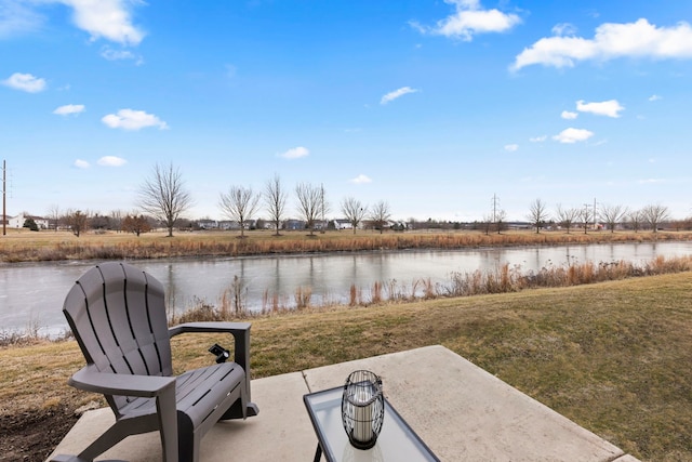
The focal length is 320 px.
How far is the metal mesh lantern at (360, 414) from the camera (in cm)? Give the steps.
Opposite edges: (363, 369), (363, 449)
Actual size ~ 29.0 cm
Apparent size = 449 - 369 = 80 px
Depth = focal length * actual size / apparent size = 320 * 29.0 / 80 = 116.0 cm
